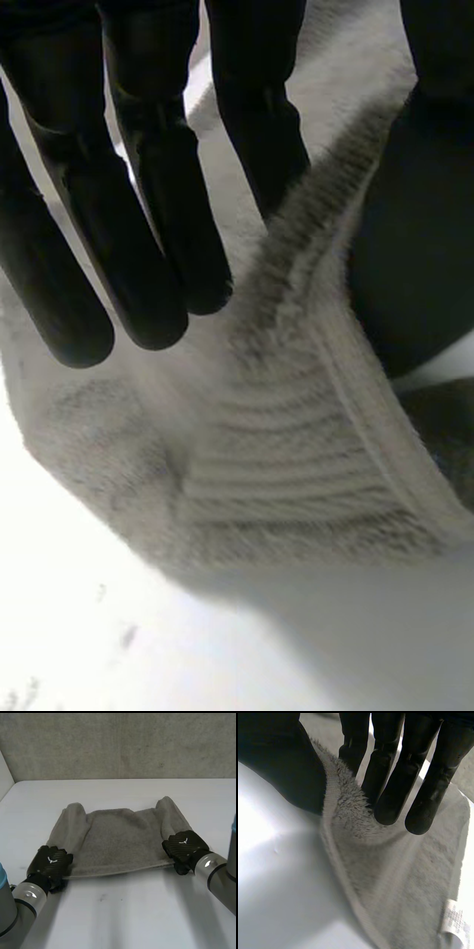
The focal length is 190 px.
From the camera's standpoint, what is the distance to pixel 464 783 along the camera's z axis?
0.60 meters

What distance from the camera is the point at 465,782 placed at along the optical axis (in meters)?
0.60

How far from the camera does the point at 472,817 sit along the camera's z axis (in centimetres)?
52.6

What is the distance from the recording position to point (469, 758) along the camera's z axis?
57.7 centimetres

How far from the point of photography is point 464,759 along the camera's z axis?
586 mm
